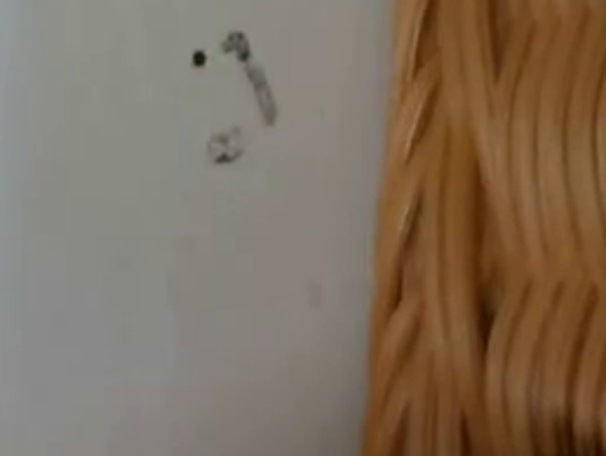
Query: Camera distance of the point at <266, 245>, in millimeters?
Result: 146 millimeters
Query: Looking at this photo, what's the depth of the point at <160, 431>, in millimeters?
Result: 144 millimeters
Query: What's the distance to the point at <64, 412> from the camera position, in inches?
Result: 5.6 inches
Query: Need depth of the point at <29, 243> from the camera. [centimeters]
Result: 14.1 centimeters
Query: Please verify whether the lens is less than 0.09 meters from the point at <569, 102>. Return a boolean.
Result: false
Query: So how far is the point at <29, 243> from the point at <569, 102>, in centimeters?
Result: 5.5 centimeters
